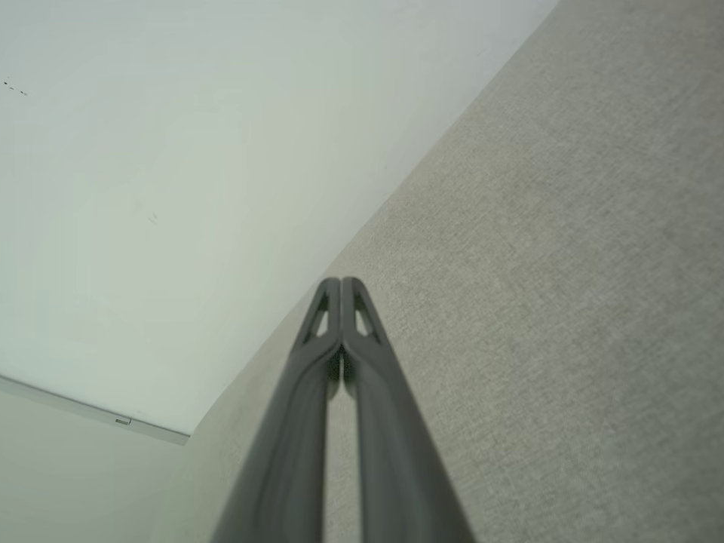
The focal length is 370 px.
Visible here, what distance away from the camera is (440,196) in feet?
1.065

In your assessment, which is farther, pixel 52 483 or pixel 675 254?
pixel 52 483

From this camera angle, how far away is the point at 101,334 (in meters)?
0.755

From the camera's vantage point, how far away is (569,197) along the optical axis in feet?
0.690

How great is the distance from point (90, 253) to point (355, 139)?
526 mm

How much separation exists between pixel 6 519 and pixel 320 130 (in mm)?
1052

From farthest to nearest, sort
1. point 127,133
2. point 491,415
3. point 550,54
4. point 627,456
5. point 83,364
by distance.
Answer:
point 83,364
point 127,133
point 550,54
point 491,415
point 627,456

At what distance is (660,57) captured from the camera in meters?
0.207

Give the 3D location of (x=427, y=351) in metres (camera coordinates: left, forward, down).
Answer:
(-0.041, 0.239, 0.051)

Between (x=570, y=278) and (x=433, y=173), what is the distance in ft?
0.663

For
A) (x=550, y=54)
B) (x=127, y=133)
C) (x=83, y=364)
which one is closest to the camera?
(x=550, y=54)

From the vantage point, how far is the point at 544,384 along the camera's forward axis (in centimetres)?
17.3

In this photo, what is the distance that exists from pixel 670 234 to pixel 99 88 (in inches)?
26.24

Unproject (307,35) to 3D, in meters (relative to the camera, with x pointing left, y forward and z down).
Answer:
(0.075, 0.498, -0.326)

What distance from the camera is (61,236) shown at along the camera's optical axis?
2.039 ft

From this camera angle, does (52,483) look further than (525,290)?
Yes

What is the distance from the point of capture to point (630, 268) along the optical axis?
0.168 metres

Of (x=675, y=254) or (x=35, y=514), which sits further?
(x=35, y=514)

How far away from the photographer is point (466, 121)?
14.21 inches

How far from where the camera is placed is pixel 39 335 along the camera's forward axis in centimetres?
74.1

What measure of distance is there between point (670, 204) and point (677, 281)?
39 mm

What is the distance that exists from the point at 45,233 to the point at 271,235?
0.406m

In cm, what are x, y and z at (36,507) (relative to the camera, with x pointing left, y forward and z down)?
(73.8, 76.1, 54.0)
